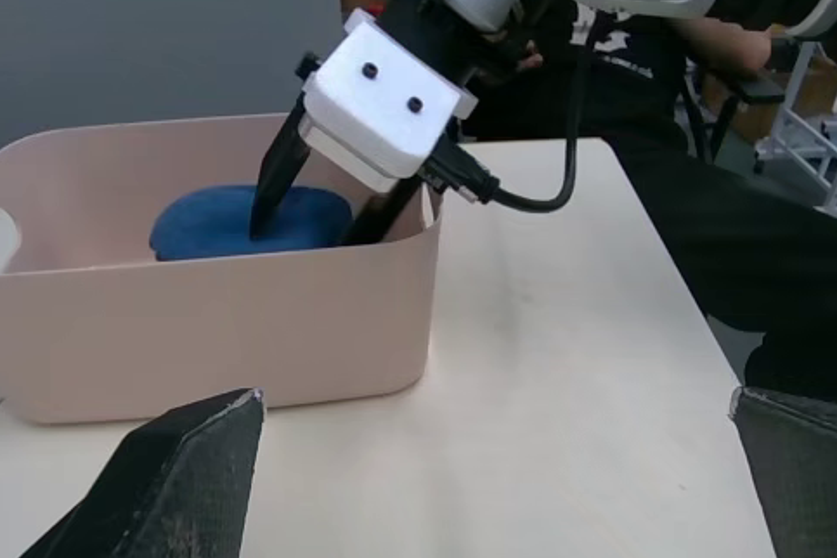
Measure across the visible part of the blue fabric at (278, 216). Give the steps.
Real span ≈ 9.5 cm
Endpoints: (155, 227), (348, 210)
Apparent span = √((348 - 155)² + (227 - 210)²) = 194 px
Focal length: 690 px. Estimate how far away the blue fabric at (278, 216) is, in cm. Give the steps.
Distance from the camera = focal length × real span / apparent span = 690 × 9.5 / 194 = 33.8 cm
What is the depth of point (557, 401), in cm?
35.2
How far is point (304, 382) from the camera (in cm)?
32.1
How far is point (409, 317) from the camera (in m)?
0.31
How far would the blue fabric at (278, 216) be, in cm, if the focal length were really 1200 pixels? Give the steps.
Distance from the camera = focal length × real span / apparent span = 1200 × 9.5 / 194 = 58.8 cm
